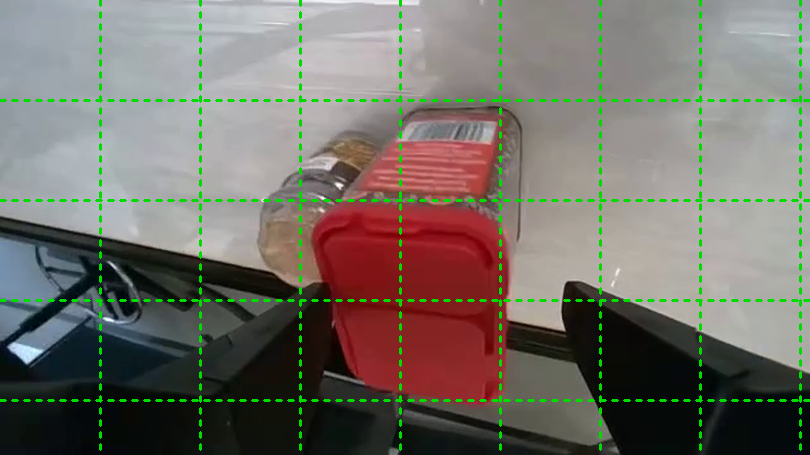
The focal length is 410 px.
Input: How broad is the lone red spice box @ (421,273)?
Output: Approximately 4.7 cm.
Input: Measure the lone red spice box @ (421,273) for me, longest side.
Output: Approximately 9.7 cm.
